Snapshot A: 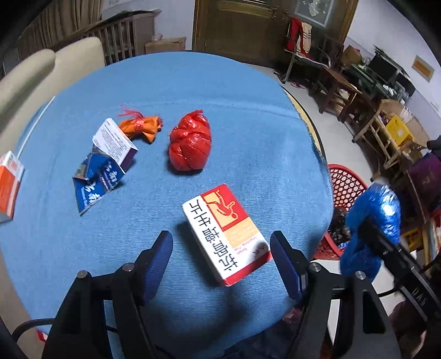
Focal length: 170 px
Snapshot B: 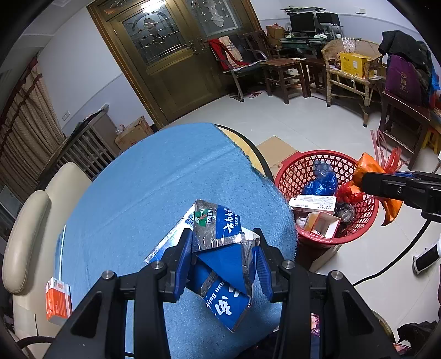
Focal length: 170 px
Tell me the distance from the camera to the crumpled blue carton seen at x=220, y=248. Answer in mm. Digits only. 107
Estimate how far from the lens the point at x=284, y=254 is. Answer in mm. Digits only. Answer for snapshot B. 222
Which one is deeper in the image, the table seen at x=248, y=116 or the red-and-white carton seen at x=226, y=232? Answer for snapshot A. table
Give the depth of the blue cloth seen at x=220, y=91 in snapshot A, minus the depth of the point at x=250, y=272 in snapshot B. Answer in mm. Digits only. 234
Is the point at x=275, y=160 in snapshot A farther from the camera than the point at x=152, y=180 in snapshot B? nope
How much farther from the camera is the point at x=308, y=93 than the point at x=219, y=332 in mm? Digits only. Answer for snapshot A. 1626
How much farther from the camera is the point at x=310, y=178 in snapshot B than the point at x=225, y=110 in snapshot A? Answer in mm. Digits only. 120
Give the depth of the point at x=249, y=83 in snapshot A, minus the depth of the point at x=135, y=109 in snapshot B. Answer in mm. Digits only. -1749
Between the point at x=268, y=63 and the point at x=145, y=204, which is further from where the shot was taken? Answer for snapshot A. point at x=268, y=63
